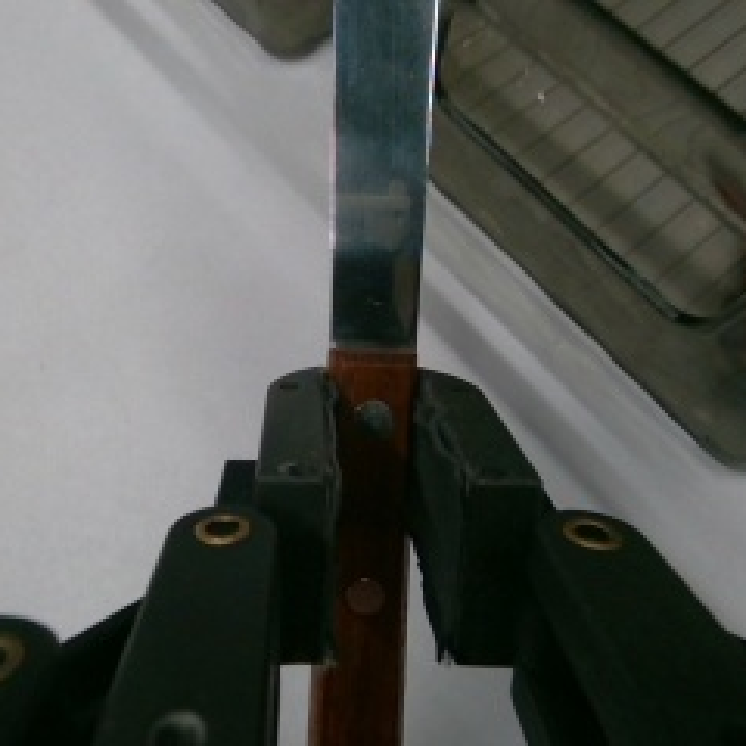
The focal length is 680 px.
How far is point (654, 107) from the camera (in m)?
0.112
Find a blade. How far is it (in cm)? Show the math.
Position in the image: (371, 271)
Endpoints: (334, 175), (424, 175)
Size in the image = 424 − 334 = 90 px
True size ≈ 1.1 cm
Depth = focal length × true size / size in the image = 680 × 1.1 / 90 = 8.3 cm
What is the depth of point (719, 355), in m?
0.137
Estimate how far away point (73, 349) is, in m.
0.182
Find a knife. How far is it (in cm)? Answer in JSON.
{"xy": [377, 76], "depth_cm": 7.7}
